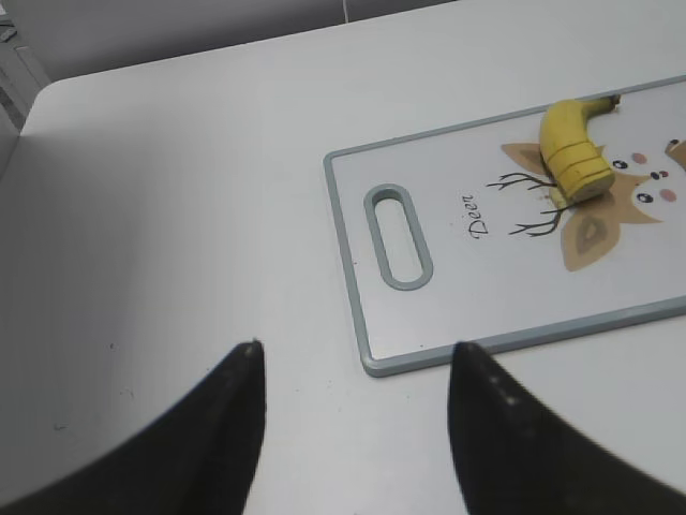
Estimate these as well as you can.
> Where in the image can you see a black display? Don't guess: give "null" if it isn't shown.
null
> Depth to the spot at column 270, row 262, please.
It's 42.1 centimetres away.
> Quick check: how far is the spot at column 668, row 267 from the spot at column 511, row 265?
It's about 10.3 centimetres.
